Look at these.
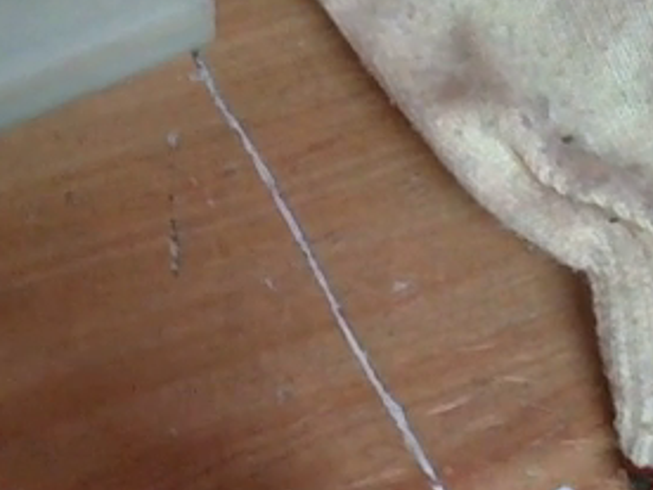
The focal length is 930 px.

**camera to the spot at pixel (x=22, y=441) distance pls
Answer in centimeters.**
18.0 centimeters

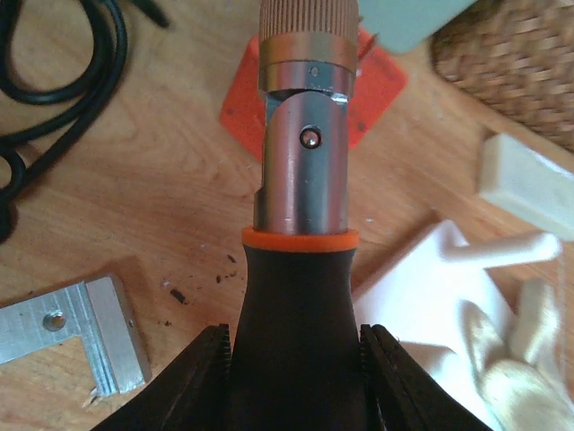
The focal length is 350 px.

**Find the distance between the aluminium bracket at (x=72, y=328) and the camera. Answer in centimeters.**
13.5 centimeters

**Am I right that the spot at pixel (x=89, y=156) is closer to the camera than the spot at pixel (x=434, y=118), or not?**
yep

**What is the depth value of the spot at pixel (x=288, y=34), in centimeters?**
7.7 centimeters

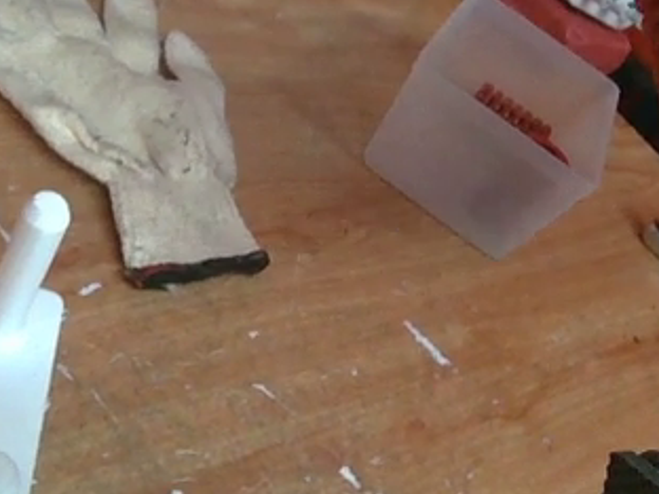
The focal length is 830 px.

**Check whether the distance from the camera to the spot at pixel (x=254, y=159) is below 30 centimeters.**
nope

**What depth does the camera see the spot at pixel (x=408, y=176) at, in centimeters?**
44.6 centimeters

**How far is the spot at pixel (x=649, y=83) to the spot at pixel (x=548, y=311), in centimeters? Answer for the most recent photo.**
36.7 centimeters

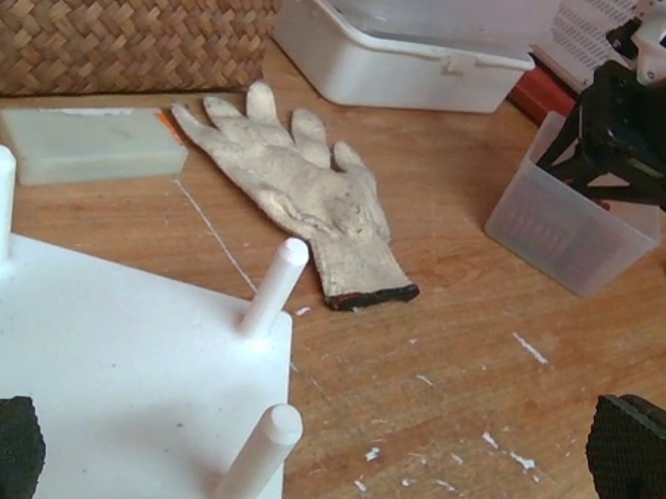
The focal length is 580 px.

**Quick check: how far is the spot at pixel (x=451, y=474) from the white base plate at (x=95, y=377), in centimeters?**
17.1 centimeters

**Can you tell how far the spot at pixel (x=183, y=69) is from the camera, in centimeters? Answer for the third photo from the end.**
18.9 centimeters

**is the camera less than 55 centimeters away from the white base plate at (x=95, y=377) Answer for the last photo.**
yep

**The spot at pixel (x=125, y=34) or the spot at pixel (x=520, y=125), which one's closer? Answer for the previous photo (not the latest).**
the spot at pixel (x=125, y=34)

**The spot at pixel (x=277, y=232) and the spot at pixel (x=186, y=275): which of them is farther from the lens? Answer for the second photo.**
the spot at pixel (x=186, y=275)

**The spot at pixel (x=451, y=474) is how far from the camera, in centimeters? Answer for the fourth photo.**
28.3 centimeters

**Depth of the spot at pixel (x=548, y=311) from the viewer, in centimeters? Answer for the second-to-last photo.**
45.4 centimeters

